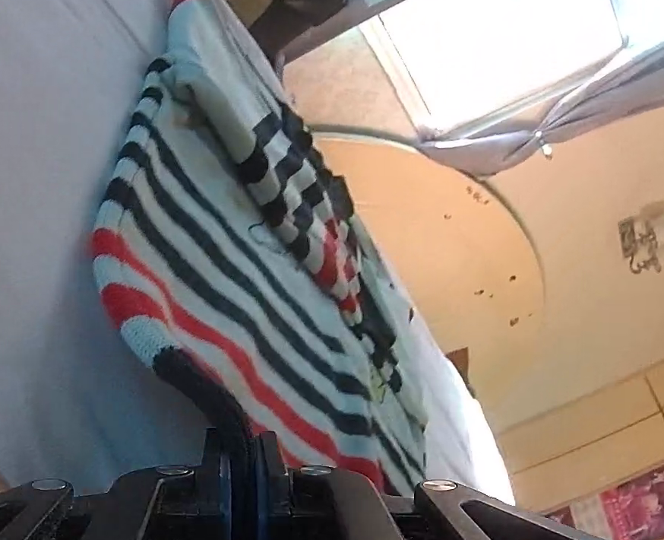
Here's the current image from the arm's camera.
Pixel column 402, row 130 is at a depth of 2.05 m.
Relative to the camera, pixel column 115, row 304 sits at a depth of 0.19 m.
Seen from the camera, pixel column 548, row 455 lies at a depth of 3.05 m.
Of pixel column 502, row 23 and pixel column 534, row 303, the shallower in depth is pixel column 502, row 23.
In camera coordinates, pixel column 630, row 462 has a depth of 2.77 m.
